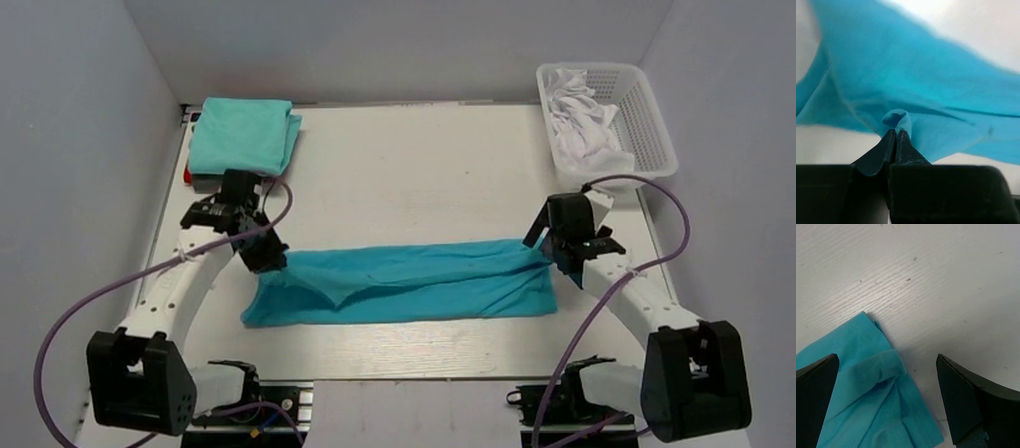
What's the distance from my viewpoint to point x=939, y=359? (Unit: centimetres)
Answer:
Approx. 14.5 centimeters.
Give me the difference in range between point x=863, y=377 and point x=953, y=385, the first being farther. (Unit: centimetres)
Answer:
Approx. 8.3 centimeters.
How far does point x=850, y=239 lie from the point of view of this shot? (Unit: centimetres)
Answer:
Approx. 19.0 centimeters.
I'd like the distance from the camera to the shirt near x=876, y=387. (Unit: centimetres)
Answer:
Approx. 20.1 centimeters.
what is distance between point x=953, y=385 and the shirt near x=876, y=387
(Unit: centimetres)
Answer:
Approx. 11.2 centimeters.
From this vantage point, how far off is point x=892, y=322? (Unit: centimetres)
Answer:
Approx. 19.8 centimeters.
What distance is point x=898, y=335 from the camera at? (Unit: centimetres)
Answer:
Approx. 19.9 centimeters.
Using depth, how far is point x=985, y=341 from point x=898, y=335? (Unit: centimetres)
Answer:
Approx. 9.2 centimeters.
